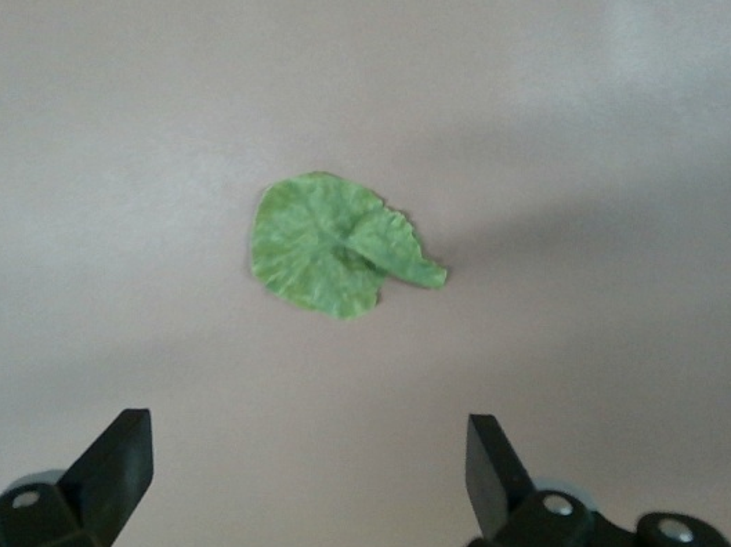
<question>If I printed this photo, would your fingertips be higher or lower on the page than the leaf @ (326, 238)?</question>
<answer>Lower.</answer>
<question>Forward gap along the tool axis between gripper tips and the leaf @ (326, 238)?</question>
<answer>About 9.2 inches.</answer>
